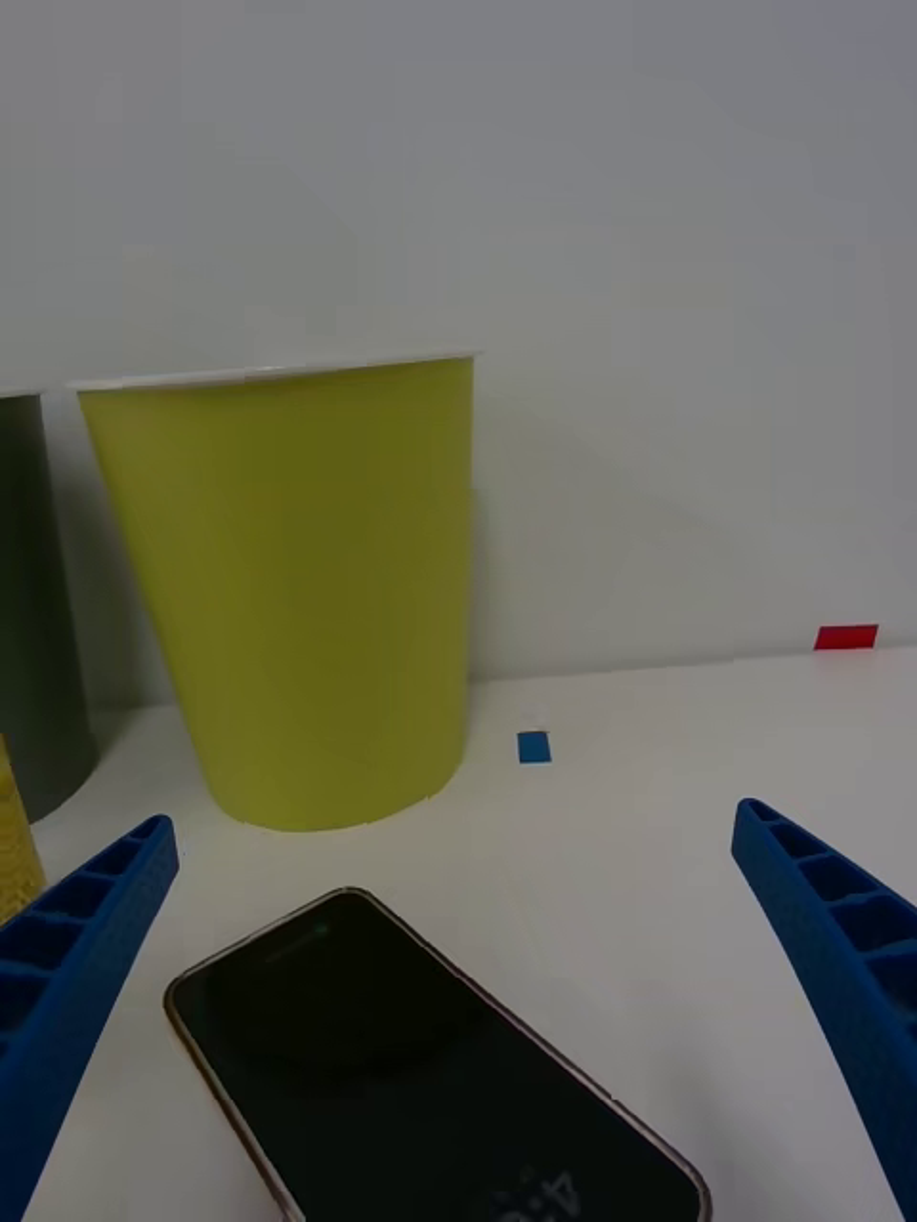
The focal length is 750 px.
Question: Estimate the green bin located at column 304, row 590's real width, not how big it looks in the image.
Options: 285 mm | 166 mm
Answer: 166 mm

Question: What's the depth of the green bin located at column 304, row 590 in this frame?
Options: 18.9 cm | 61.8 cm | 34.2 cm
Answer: 34.2 cm

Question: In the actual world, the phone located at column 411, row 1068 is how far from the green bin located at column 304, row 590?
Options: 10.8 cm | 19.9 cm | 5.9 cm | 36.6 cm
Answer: 19.9 cm

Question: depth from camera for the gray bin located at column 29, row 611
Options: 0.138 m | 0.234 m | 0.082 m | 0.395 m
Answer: 0.395 m

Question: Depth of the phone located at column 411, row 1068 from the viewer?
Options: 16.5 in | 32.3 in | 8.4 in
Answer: 8.4 in

